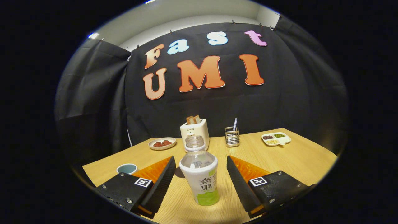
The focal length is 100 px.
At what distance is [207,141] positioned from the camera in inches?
21.25

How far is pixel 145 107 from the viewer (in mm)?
838

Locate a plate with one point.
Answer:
(162, 143)

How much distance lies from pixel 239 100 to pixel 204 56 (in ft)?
1.50

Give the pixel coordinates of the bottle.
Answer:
(199, 169)

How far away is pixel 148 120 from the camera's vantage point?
0.84 m

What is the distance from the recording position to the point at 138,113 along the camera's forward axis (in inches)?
34.29

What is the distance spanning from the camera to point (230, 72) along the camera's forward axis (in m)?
0.62

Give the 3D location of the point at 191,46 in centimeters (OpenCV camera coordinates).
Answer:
(-8.1, -66.5, 66.2)

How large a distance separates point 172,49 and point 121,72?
733 mm

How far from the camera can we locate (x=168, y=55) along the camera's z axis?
723 millimetres

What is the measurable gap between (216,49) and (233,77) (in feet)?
0.98

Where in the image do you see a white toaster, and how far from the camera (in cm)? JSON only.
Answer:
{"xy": [198, 131], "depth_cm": 50.6}

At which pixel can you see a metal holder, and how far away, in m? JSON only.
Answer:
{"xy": [233, 135], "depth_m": 0.470}

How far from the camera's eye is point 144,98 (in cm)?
83.1

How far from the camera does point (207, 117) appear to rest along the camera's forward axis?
70.0 centimetres

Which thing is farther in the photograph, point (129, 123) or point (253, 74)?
point (129, 123)

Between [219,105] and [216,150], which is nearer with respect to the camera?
[216,150]

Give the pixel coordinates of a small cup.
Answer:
[126, 169]

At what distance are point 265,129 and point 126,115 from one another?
134.4 centimetres

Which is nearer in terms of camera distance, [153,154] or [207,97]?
[153,154]

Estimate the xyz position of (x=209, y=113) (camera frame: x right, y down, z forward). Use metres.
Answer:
(0.055, -0.024, 0.693)
